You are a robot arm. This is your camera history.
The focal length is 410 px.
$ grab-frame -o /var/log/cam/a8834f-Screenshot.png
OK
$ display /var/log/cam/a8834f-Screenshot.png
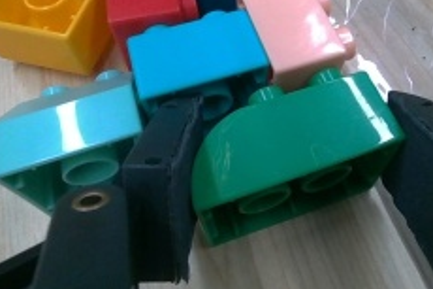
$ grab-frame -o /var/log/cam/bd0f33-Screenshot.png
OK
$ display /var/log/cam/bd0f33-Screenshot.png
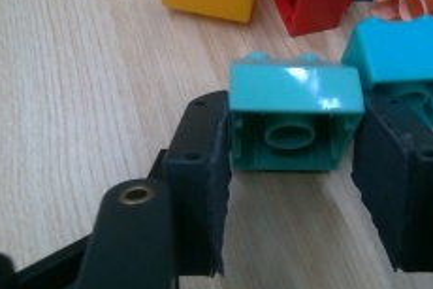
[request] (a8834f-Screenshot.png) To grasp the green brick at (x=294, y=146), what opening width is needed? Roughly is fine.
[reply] Approx. 4 cm.
